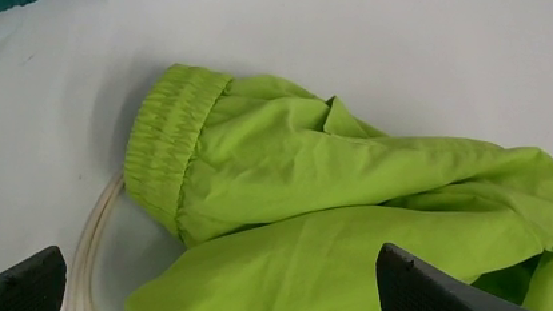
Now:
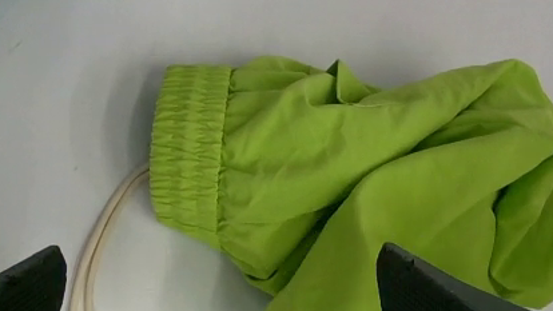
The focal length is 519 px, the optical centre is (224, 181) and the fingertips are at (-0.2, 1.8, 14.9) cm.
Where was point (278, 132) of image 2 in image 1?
[253, 137]
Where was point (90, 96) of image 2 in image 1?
[92, 105]
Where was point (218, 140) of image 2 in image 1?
[196, 130]
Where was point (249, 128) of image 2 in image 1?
[227, 126]
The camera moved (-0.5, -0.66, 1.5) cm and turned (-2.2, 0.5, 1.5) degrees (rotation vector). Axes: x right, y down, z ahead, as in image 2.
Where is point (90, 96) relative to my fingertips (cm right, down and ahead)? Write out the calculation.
Same point in image 1: (92, 105)
Lens distortion: small
With the camera's turn undone = (92, 105) rotated by (2.2, -0.5, -1.5) degrees = (84, 88)
Disparity in y = 88 - 96 = -8 px, too small to triangulate
Depth by eye: about 38.0 cm
Right of the camera = (x - centre x) * depth / focal length = (90 - 224) * 38.0 / 519 = -9.8 cm
Down from the camera = (y - centre y) * depth / focal length = (96 - 181) * 38.0 / 519 = -6.2 cm
From the fingertips = (right, down, depth) - fingertips = (-9.8, -6.2, 38.0) - (-0.2, 1.8, 14.9) = (-9.6, -8.0, 23.1) cm
Would the fingertips close on that exact spot? no
